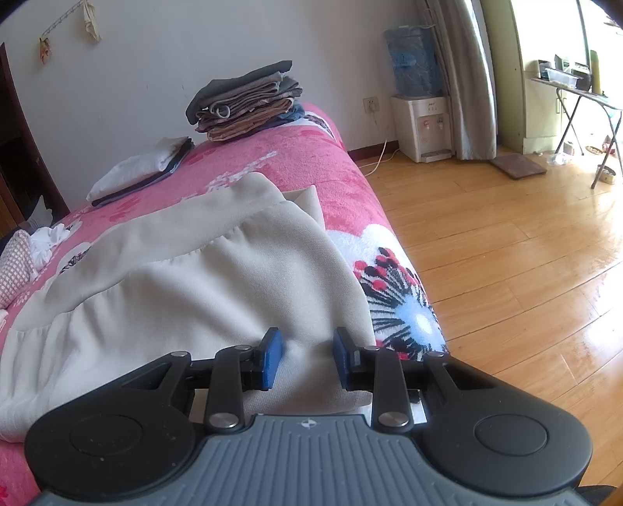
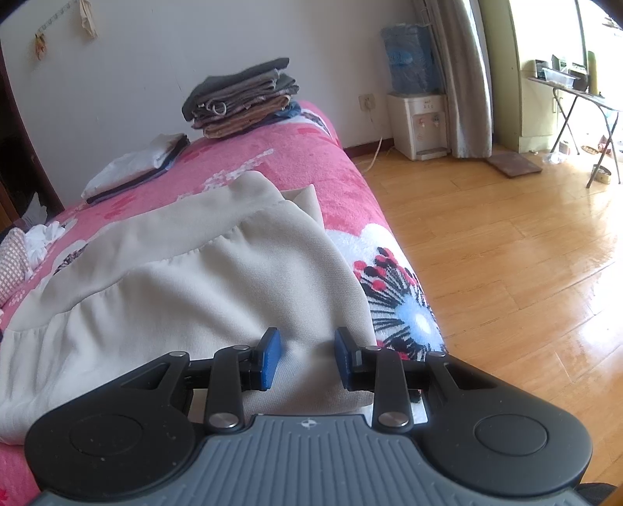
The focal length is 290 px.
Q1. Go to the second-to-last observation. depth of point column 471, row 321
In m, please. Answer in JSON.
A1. {"estimate_m": 0.658}

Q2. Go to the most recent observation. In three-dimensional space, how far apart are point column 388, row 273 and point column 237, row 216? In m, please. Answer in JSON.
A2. {"estimate_m": 0.133}

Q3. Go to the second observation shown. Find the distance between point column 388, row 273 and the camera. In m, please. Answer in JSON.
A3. {"estimate_m": 0.213}

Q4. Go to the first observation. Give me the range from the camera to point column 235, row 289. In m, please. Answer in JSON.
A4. {"estimate_m": 0.183}

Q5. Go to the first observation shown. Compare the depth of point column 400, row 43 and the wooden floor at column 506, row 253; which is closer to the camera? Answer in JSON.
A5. {"estimate": "wooden floor at column 506, row 253"}

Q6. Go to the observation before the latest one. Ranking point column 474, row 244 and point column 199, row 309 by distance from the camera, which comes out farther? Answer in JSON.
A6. {"estimate": "point column 474, row 244"}

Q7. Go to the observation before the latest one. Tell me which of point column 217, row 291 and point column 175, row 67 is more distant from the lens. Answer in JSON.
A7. {"estimate": "point column 175, row 67"}

